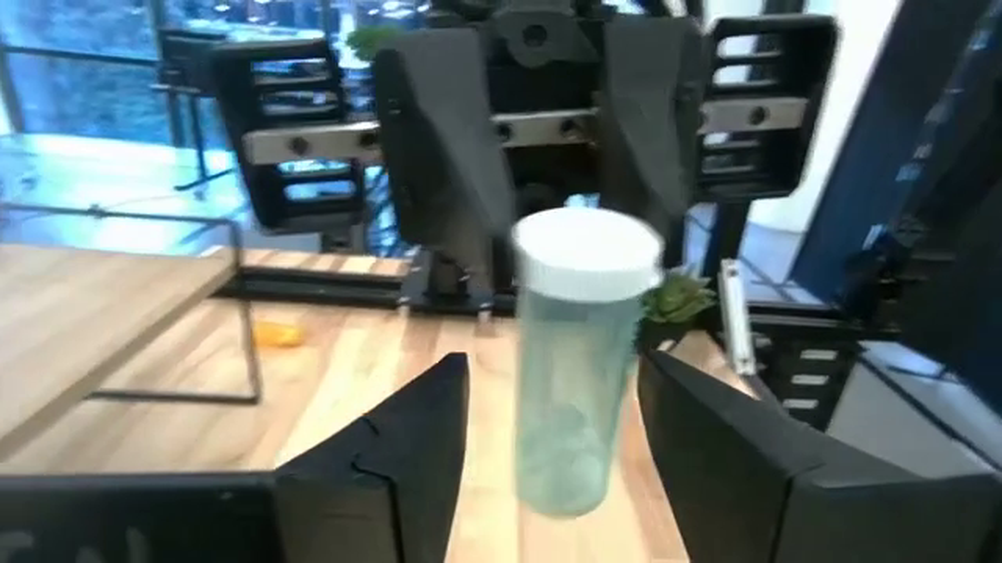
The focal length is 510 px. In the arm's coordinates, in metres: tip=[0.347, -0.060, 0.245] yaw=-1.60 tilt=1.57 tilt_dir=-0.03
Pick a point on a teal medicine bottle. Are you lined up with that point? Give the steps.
Teal medicine bottle: at (576, 391)
Where the gripper would land if lowered straight down: (553, 374)
Offset right in the picture ≈ 0.003 m
Offset up in the picture ≈ -0.018 m
Picture right, in the arm's axes = (cos(yaw), sin(yaw)) = (cos(-1.60), sin(-1.60)) = (-0.029, -1.000)
Picture up, in the arm's axes = (-sin(yaw), cos(yaw)) = (1.000, -0.029)
Move = offset right · picture right + offset up · picture up = 0.003 · (-0.029, -1.000) + (-0.018) · (1.000, -0.029) = (-0.018, -0.002) m
Goal = tip + move = (0.347, -0.060) + (-0.018, -0.002) = (0.329, -0.062) m
Length of the move = √((-0.018)² + (-0.002)²) = 0.018 m
Lined up (within 0.02 m)? 0.018 < 0.02, so yes
